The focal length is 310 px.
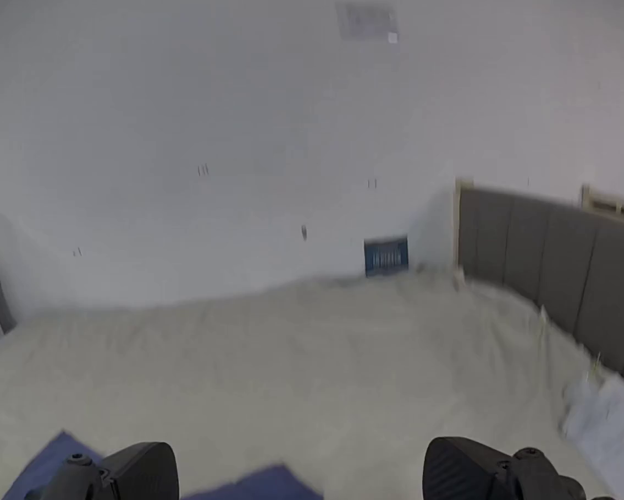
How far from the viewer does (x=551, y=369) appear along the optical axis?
46.4 cm

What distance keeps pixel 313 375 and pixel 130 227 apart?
3.174 feet

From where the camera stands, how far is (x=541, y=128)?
113.8 centimetres

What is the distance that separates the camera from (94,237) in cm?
111.3

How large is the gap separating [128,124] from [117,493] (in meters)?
1.303

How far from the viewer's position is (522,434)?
35.7 centimetres

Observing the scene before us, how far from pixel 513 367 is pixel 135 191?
131.6cm

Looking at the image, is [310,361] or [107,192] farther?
[107,192]

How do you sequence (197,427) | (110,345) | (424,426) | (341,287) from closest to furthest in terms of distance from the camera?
(424,426), (197,427), (110,345), (341,287)

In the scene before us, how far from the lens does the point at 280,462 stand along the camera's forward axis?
389mm

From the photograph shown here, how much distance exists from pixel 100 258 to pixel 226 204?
607 millimetres

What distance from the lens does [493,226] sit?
86.4 centimetres

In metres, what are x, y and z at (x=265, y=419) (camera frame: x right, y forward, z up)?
(-0.081, 0.480, -0.291)

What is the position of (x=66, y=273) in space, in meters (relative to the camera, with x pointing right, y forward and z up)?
(-1.107, 1.130, -0.064)

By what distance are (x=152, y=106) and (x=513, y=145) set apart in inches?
58.05

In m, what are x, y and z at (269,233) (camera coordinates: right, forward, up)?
(-0.158, 1.172, 0.065)

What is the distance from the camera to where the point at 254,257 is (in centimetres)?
118.6

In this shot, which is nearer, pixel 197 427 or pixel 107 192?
pixel 197 427

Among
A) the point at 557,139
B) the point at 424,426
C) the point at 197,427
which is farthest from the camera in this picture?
the point at 557,139

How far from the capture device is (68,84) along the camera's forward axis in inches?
37.31

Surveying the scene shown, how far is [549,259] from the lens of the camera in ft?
2.007

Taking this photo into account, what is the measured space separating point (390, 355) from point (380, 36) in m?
1.128
